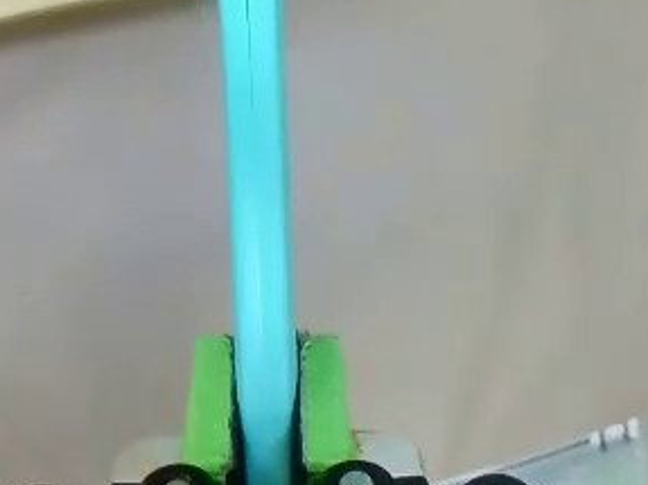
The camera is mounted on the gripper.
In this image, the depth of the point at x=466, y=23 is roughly 62.8 cm.
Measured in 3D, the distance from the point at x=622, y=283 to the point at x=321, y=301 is 26.0 cm.
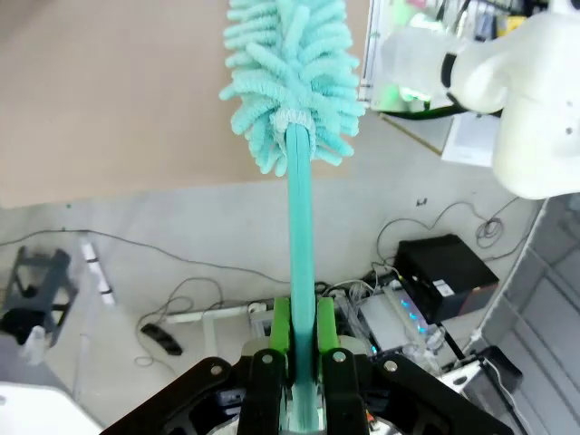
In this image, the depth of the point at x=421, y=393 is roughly 8.3 cm.
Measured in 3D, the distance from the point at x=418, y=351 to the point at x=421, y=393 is 192.3 cm.
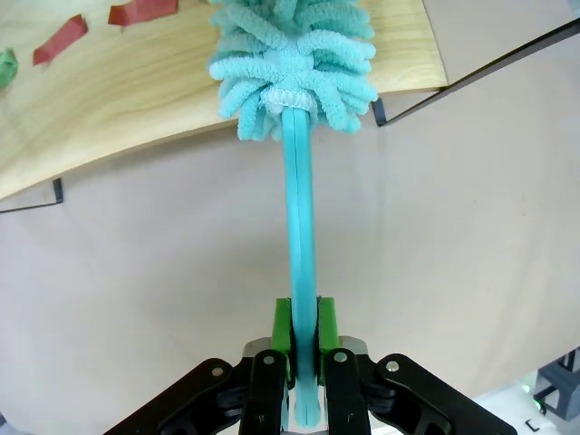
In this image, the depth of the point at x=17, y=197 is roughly 33.7 cm.
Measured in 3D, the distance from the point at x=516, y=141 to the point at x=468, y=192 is 10.2 cm.
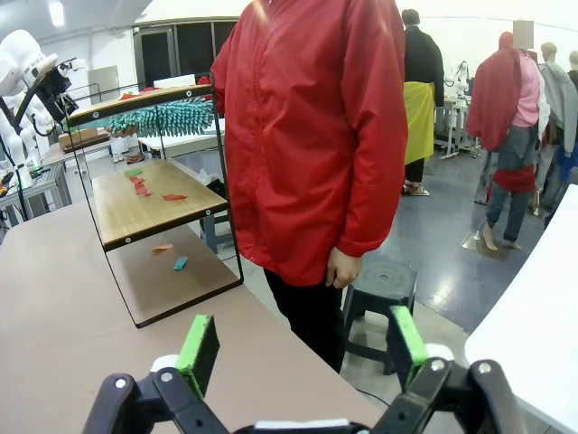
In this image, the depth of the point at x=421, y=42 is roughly 232.2 cm.
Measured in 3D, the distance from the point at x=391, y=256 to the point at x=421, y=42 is 185.1 cm.
